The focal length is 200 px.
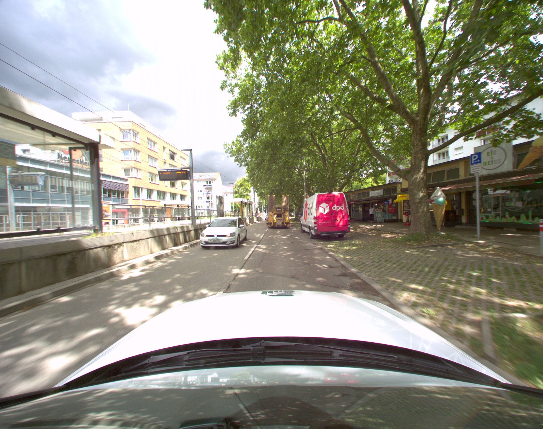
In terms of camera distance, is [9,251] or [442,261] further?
[442,261]

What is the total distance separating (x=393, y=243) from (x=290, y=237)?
6.19 meters

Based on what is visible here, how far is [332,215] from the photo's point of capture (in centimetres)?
1077

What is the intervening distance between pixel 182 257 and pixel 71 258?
3047mm

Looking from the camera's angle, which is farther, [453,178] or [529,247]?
[453,178]

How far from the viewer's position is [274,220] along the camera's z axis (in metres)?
20.9

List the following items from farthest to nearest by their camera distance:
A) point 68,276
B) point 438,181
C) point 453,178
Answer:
point 438,181 → point 453,178 → point 68,276

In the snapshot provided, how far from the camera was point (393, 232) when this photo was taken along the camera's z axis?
12399mm

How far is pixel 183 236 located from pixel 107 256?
449cm

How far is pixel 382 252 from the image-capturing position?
23.4 feet

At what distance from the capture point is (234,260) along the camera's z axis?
22.6 feet

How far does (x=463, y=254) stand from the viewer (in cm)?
634

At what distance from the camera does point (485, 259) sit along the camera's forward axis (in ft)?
18.6

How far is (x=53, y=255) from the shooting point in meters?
4.20

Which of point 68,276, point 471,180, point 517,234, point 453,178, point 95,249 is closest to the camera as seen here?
point 68,276

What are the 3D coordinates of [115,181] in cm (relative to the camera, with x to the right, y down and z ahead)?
(-2163, -429, 2752)

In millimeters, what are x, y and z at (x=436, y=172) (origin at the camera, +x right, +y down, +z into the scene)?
(11168, -2823, 14107)

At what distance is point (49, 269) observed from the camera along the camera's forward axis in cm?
413

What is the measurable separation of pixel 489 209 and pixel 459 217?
6.21 feet

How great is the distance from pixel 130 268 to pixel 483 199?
16154mm

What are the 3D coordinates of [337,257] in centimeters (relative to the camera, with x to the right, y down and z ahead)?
(213, 148, 693)

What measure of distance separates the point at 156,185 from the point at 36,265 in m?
35.6

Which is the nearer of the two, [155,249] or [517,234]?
[155,249]
